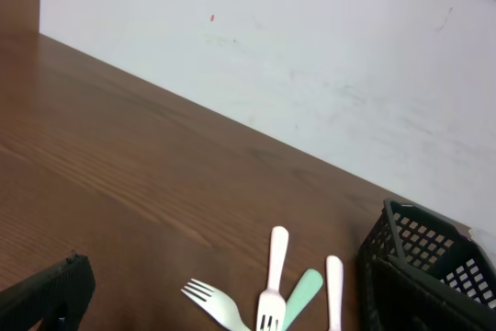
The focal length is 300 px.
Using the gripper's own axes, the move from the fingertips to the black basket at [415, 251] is 25 centimetres right, 20 centimetres down and 23 centimetres forward.
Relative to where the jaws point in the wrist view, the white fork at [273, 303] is 19 centimetres down.
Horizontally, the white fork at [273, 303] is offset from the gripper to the right.
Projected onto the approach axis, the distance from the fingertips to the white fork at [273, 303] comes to 14 centimetres.
